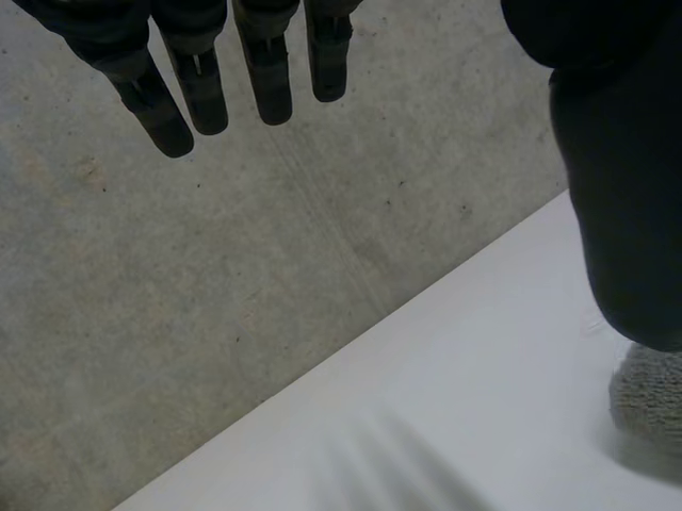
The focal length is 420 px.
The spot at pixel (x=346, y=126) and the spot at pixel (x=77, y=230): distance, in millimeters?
410
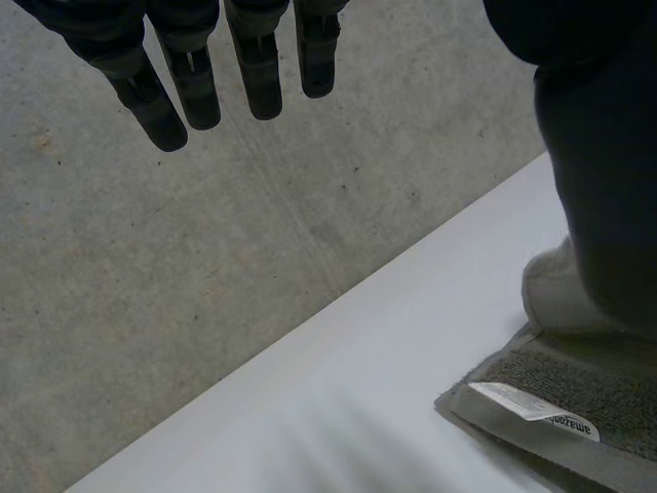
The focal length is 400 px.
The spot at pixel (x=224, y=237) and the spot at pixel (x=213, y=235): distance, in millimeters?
17
